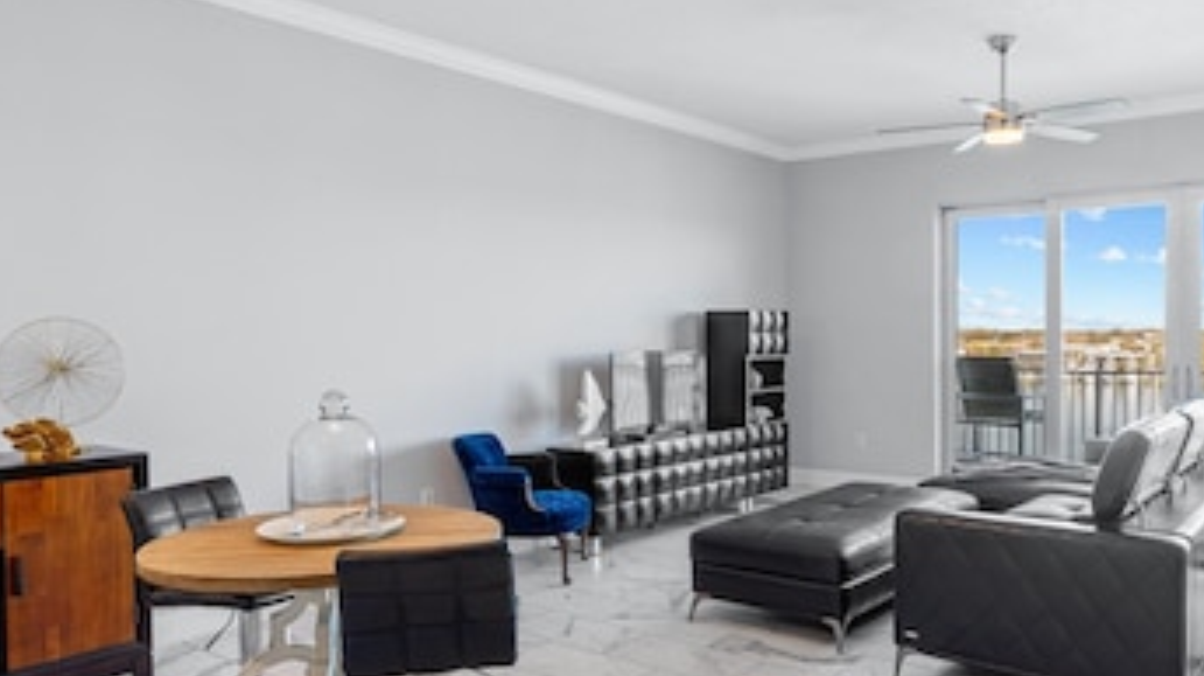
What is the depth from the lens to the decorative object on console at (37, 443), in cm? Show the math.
Opposite edges: (8, 444), (75, 436)
Actual span parallel to the image plane ≈ 24.2 cm
Span in the image = √((75 − 8)² + (444 − 436)²) = 67 px
Focal length ≈ 990 px
Depth = focal length × actual span / span in the image = 990 × 24.2 / 67 = 357.6 cm
